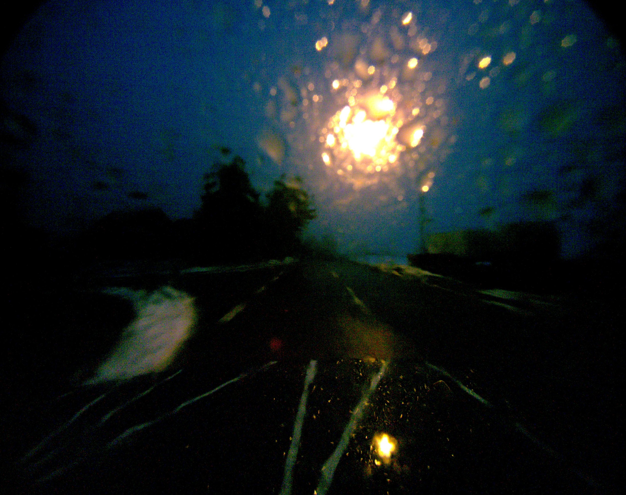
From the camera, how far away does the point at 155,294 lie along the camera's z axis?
8.28 m

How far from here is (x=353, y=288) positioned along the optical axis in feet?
28.0

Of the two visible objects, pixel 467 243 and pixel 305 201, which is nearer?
pixel 467 243

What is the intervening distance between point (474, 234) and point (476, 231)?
0.96 feet

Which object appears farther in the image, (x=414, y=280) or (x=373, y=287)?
(x=414, y=280)

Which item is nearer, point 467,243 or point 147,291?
point 147,291

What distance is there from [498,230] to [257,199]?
23.5 meters

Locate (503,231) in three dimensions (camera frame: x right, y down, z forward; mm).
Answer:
(11624, -1109, 13510)

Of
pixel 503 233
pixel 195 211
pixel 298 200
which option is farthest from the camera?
pixel 298 200

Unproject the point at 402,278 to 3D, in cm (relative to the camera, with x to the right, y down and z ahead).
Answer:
(453, 144, 1129)

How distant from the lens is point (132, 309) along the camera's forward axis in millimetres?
6569

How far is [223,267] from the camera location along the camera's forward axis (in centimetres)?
2122

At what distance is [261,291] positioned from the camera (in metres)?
8.57

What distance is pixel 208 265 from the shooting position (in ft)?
70.2

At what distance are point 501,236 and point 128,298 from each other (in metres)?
19.4

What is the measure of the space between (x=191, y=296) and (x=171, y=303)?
1.60 m

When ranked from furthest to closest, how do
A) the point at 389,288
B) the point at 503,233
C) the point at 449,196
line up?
the point at 503,233 → the point at 389,288 → the point at 449,196

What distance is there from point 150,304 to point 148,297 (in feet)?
2.79

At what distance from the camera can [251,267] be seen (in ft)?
71.4

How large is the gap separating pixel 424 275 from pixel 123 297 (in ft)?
43.5

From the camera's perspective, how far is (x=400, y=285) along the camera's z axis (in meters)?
9.17

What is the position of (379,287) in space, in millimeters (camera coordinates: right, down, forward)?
(2501, 1463, 8468)

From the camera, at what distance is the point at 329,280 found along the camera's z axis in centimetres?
1082
